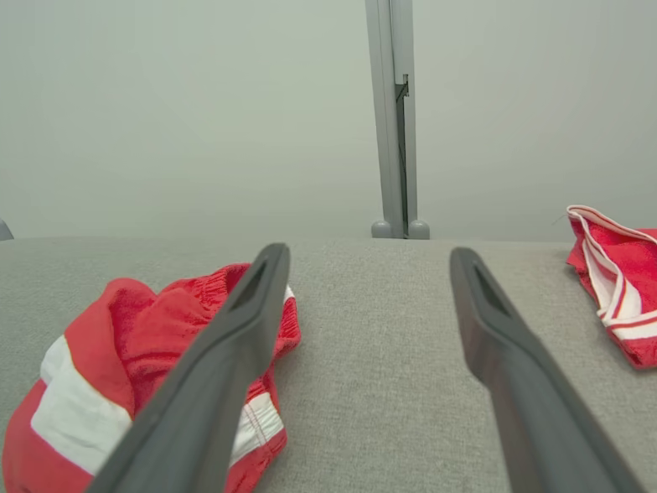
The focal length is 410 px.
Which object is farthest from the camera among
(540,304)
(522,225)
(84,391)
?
(522,225)

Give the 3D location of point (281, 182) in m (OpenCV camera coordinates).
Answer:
(-0.087, -0.122, 0.783)

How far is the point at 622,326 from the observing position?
0.258 m

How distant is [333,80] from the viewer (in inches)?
25.92

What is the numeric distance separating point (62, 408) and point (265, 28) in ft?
2.013

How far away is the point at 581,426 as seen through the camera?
5.9 centimetres

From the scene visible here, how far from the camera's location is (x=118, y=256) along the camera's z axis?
1.692ft

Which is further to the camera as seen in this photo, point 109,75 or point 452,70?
point 109,75

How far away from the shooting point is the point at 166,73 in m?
0.739

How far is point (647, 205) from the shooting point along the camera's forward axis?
1.986 feet

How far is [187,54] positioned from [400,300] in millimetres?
597

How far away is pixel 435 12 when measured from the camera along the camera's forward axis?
22.23 inches

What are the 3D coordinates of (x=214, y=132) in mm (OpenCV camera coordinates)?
(-207, -211, 770)

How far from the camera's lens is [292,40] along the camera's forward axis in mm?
646

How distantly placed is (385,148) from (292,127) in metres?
0.167

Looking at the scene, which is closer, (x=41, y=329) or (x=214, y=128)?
(x=41, y=329)

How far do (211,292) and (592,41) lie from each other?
1.940 ft

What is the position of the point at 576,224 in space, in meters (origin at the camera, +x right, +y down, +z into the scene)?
(0.235, -0.021, 0.364)

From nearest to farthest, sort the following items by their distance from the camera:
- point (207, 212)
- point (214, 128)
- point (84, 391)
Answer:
point (84, 391), point (214, 128), point (207, 212)

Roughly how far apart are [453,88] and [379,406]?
51.6 centimetres

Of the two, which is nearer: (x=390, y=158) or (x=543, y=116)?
(x=543, y=116)

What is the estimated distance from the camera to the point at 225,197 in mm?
840

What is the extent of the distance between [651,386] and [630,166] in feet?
1.591
